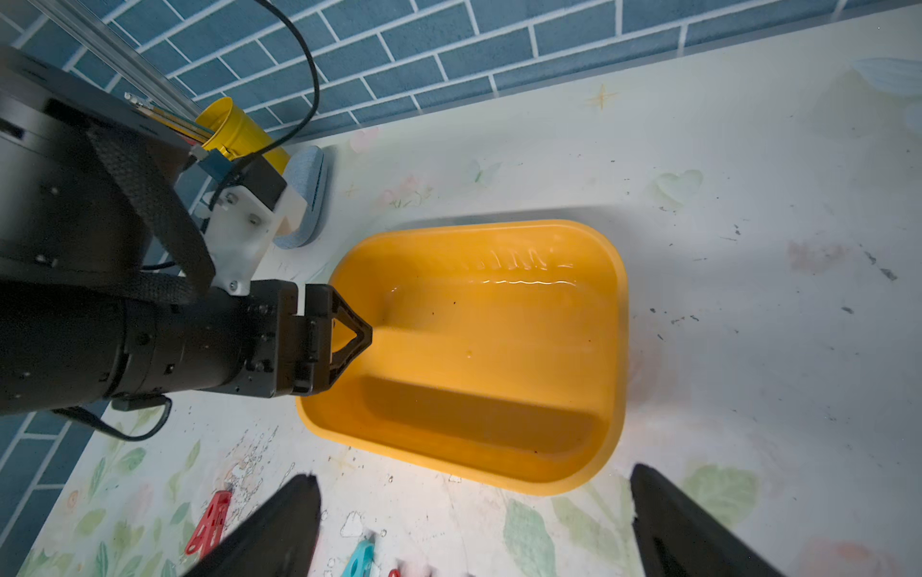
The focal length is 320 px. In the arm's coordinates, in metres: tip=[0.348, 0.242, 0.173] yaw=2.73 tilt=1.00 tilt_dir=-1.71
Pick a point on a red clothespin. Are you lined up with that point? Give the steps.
Red clothespin: pixel (206, 537)
Going straight down, the gripper lands at: (536, 484)
Error right in the picture ≈ -0.334 m
Error up in the picture ≈ -0.047 m
Picture right, in the arm's axes = (cos(yaw), sin(yaw)) = (cos(2.73), sin(2.73)) = (-0.916, 0.400)
Picture up, in the arm's axes = (-sin(yaw), cos(yaw)) = (-0.400, -0.916)
Move = error right × picture right + error up × picture up = -0.334 × (-0.916, 0.400) + (-0.047) × (-0.400, -0.916) = (0.325, -0.091) m
Goal = tip + move = (0.348, 0.242) + (0.325, -0.091) = (0.673, 0.151) m
Length of the move = √(0.325² + (-0.091)²) = 0.337 m
Lined up (within 0.02 m)? 0.337 ≥ 0.02, so no
